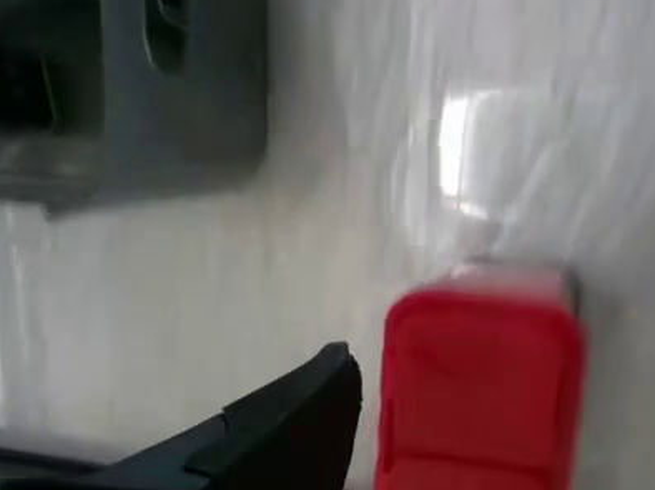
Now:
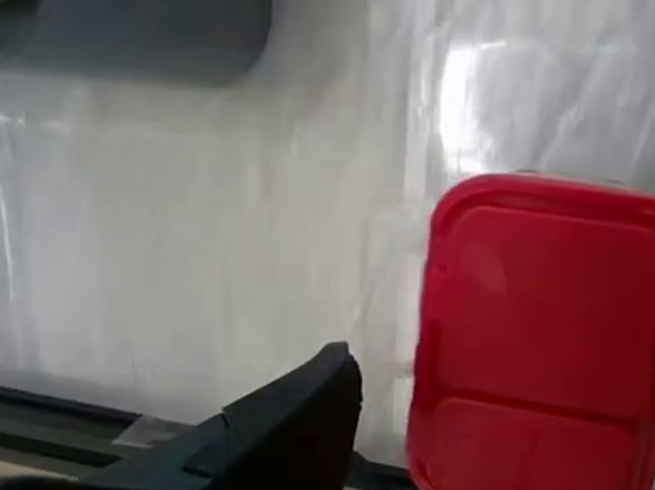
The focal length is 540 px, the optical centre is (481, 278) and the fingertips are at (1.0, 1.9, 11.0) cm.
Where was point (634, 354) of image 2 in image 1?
[536, 422]
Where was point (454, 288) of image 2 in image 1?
[403, 373]
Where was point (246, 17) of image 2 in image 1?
[245, 132]
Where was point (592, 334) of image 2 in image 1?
[505, 408]
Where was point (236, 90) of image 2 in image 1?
[244, 189]
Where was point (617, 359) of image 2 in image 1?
[525, 426]
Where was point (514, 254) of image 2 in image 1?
[447, 348]
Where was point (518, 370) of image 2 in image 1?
[452, 437]
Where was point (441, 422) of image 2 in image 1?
[397, 477]
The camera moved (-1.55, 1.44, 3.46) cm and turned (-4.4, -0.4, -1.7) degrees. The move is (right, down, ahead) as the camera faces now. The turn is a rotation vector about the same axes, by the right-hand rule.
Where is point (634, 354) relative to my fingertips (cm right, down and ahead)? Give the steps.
In image 1: (536, 422)
Lens distortion: small
With the camera's turn undone = (536, 422) rotated by (4.4, 0.4, 1.7) degrees = (535, 380)
Disparity in x = 535 - 634 = -99 px
Pixels from centre = 535 - 481 = 54 px
Depth = (focal length * move right - pixels from centre * move ahead) / disparity = (540 * (-1.55) - 54 * 3.46) / (-99) = (-837 - 186.84) / (-99) = -1023.84 / (-99) = 10.3 cm
Right of the camera = (x - centre x) * depth / focal length = (634 - 481) * 10.3 / 540 = 2.9 cm
Down from the camera = (y - centre y) * depth / focal length = (354 - 278) * 10.3 / 540 = 1.4 cm
From the fingertips = (right, down, depth) - fingertips = (2.9, 1.4, 10.3) - (1.0, 1.9, 11.0) = (1.9, -0.5, -0.7) cm
Between the fingers? yes
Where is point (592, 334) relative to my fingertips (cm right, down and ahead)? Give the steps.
In image 1: (505, 408)
Lens distortion: small
With the camera's turn undone = (505, 408) rotated by (4.4, 0.4, 1.7) degrees = (505, 366)
Disparity in x = 505 - 592 = -87 px
Pixels from centre = 505 - 481 = 24 px
Depth = (focal length * move right - pixels from centre * move ahead) / disparity = (540 * (-1.55) - 24 * 3.46) / (-87) = (-837 - 83.04) / (-87) = -920.04 / (-87) = 10.6 cm
Right of the camera = (x - centre x) * depth / focal length = (592 - 481) * 10.6 / 540 = 2.2 cm
Down from the camera = (y - centre y) * depth / focal length = (334 - 278) * 10.6 / 540 = 1.1 cm
From the fingertips = (right, down, depth) - fingertips = (2.2, 1.1, 10.6) - (1.0, 1.9, 11.0) = (1.2, -0.8, -0.4) cm
Between the fingers? yes
